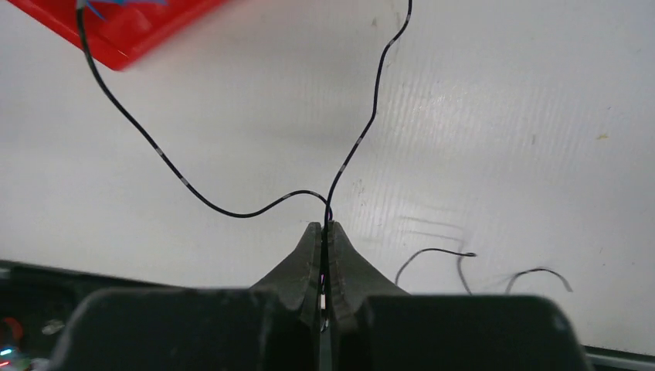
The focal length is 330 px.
how far between the red bin at pixel (116, 35) and the surface at (99, 159)
Report lengths in inches. No need to be exact. Leave out the unit.
Answer:
5
Compare the depth of the surface at (49, 55) and the red bin at pixel (116, 35). Which is farther?
Answer:
surface at (49, 55)
For this image, determine the depth of the surface at (116, 105). Report lengths in inches. No need to be exact. Leave out the unit.
Answer:
10
Estimate the camera's range to the surface at (168, 165). Report lengths in inches. No need to be exact. Leave out the unit.
Answer:
11
Give me the depth of the surface at (300, 57). Report lengths in inches. No need to be exact. Leave out the unit.
Answer:
9
Give the depth of the surface at (459, 226) relative to the camera. Report lengths in inches. No need to be exact. Leave out the unit.
Answer:
10
Straight-line distance, the surface at (300, 57) to the surface at (116, 105) in inches? No need to be exact. Leave out the unit.
Answer:
6
